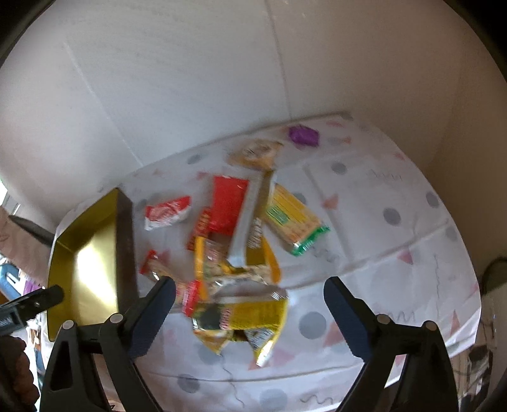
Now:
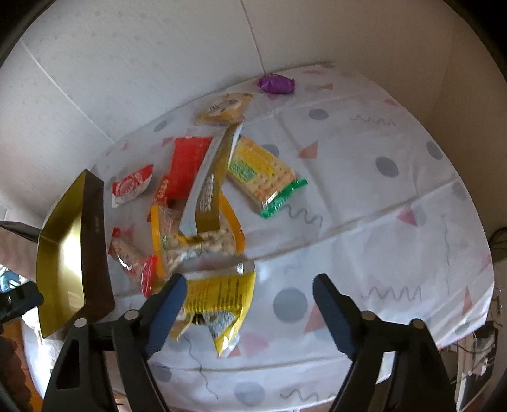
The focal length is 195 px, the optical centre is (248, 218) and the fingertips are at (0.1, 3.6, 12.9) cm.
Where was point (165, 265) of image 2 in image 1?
[207, 289]
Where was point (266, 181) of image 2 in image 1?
[298, 227]
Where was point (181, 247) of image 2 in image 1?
[224, 276]
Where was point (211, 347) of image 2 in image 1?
[246, 359]
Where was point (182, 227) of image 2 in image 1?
[230, 259]
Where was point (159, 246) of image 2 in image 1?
[202, 273]
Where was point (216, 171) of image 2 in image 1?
[259, 215]
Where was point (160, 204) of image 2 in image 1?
[202, 236]
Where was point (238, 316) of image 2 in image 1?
[275, 332]
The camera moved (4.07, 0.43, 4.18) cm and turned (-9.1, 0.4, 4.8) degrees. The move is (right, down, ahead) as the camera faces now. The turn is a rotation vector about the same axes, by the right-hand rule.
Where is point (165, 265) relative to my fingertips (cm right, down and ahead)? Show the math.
Match in image 1: (207, 289)
Lens distortion: too large to triangulate
Depth ~ 17.8 cm
Right of the camera ~ -8.3 cm
Down from the camera ~ 4.7 cm
Offset = (right, down, depth) - fingertips = (-8.3, 4.7, 17.8) - (0.1, 3.6, 12.9) = (-8.4, 1.1, 4.9) cm
Would the fingertips close on that exact spot? no
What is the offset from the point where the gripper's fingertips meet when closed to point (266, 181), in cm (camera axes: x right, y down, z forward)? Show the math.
Match in image 1: (298, 227)
Lens distortion: small
With the camera's turn undone = (298, 227) rotated by (9.1, -0.4, -4.8) degrees = (296, 192)
Shift in x = 296 - 266 = 30 px
Pixels from centre = 296 - 248 = 48 px
Depth = (focal length * move right - pixels from centre * move ahead) / shift = (195 * 4.07 - 48 * 4.18) / 30 = (793.65 - 200.64) / 30 = 593.01 / 30 = 19.8 cm
Right of the camera ~ 2.0 cm
Down from the camera ~ -3.8 cm
Offset = (right, down, depth) - fingertips = (2.0, -3.8, 19.8) - (0.1, 3.6, 12.9) = (1.9, -7.4, 6.9) cm
Would the fingertips close on that exact spot? no
